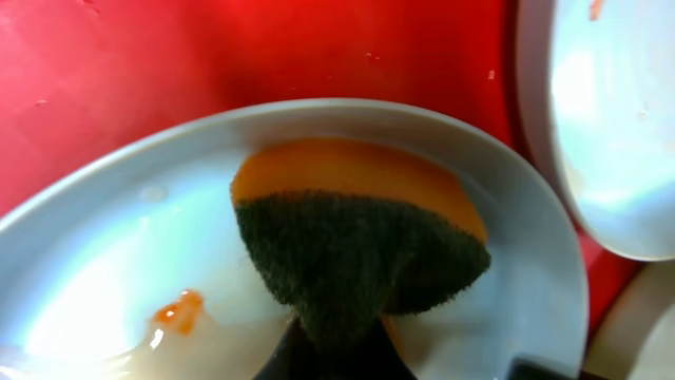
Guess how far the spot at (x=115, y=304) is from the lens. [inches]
Approximately 3.7 inches.

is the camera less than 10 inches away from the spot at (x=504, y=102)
Yes.

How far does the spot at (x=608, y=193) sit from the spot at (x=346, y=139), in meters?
Approximately 0.110 meters.

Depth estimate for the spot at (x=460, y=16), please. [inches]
Approximately 3.7 inches.

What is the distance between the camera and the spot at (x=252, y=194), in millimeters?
Approximately 78 millimeters.

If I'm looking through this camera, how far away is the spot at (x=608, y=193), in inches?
Approximately 5.1 inches.

